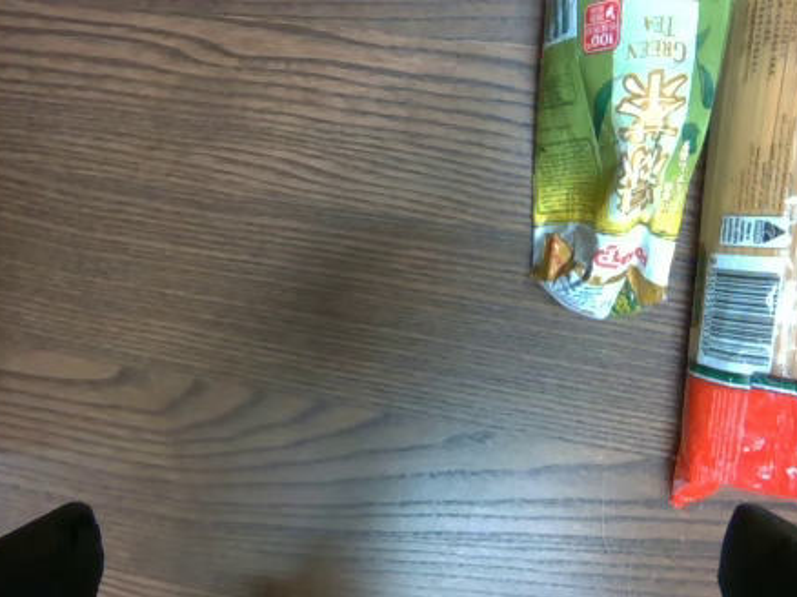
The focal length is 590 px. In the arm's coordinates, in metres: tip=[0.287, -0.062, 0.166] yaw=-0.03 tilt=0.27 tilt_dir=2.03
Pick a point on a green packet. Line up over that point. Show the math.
Green packet: pixel (630, 60)
Where the gripper would land: (450, 321)
Offset right in the picture ≈ 0.057 m
Offset up in the picture ≈ 0.098 m
Picture right, in the arm's axes = (cos(yaw), sin(yaw)) = (cos(-0.03), sin(-0.03)) = (1.000, -0.030)
Picture up, in the arm's axes = (-sin(yaw), cos(yaw)) = (0.030, 1.000)
Move = offset right × picture right + offset up × picture up = 0.057 × (1.000, -0.030) + 0.098 × (0.030, 1.000) = (0.060, 0.096) m
Goal = tip + move = (0.287, -0.062) + (0.060, 0.096) = (0.347, 0.034) m
Distance to move = √(0.060² + 0.096²) = 0.113 m
Lined up already (within 0.02 m)? 0.113 ≥ 0.02, so no
